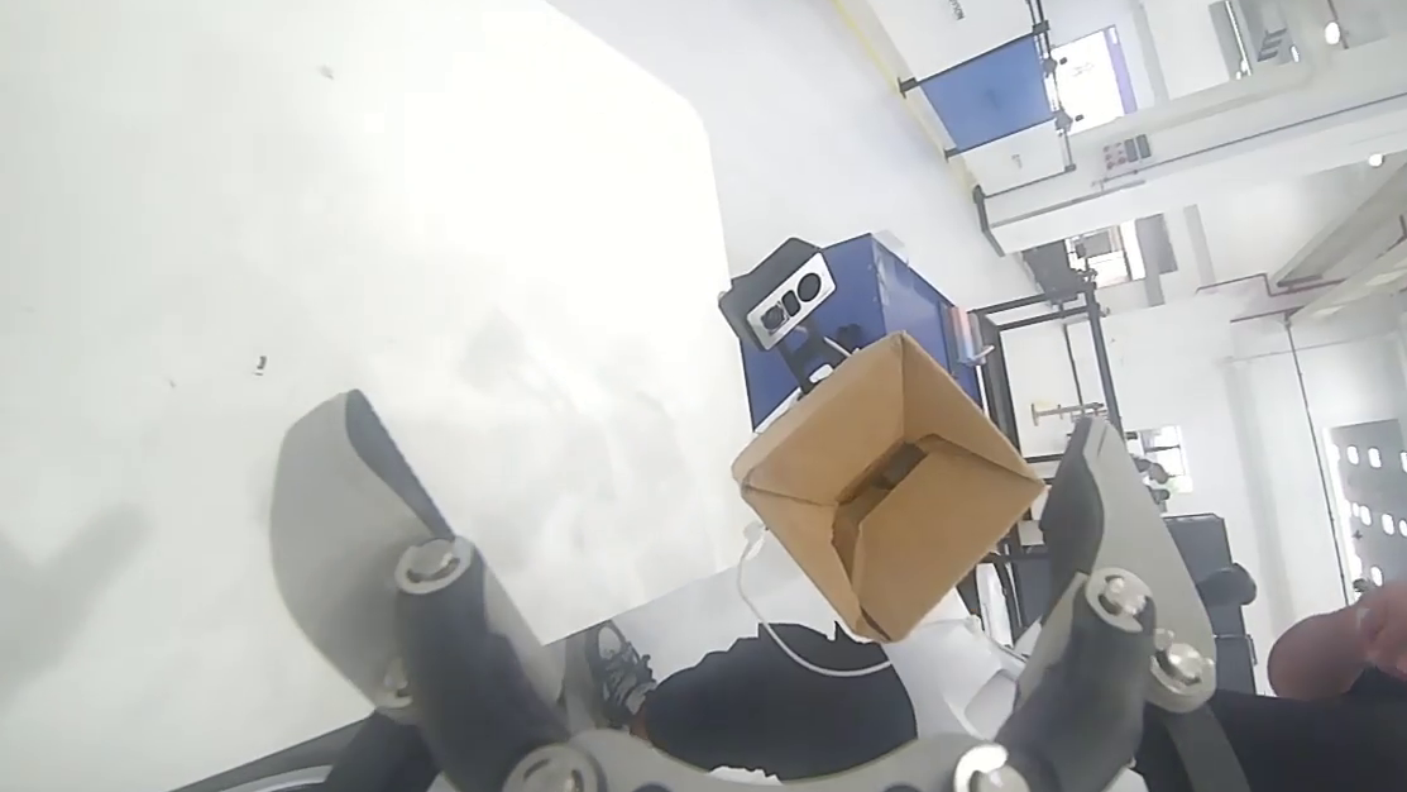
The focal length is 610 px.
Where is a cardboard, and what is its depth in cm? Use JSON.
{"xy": [895, 519], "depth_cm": 20.3}
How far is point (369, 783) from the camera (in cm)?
7.1
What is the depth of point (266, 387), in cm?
33.2
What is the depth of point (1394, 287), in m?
5.666
